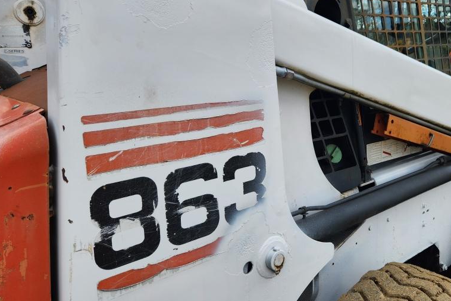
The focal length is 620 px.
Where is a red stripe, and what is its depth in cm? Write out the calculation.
Location: (167, 127)
Edges: (83, 139), (263, 114)
Span in the image = sqrt((263 - 83)^2 + (139 - 114)^2) = 182 px
Real span ≈ 34.8 cm
Depth = focal length * real span / span in the image = 620 * 34.8 / 182 = 118.5 cm
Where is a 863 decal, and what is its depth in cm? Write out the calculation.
Location: (170, 208)
Edges: (93, 245), (265, 170)
Span in the image = sqrt((265 - 93)^2 + (245 - 170)^2) = 188 px
Real span ≈ 35.8 cm
Depth = focal length * real span / span in the image = 620 * 35.8 / 188 = 118.1 cm
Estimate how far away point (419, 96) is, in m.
1.793
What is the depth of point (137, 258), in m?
1.178
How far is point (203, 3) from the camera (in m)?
1.255
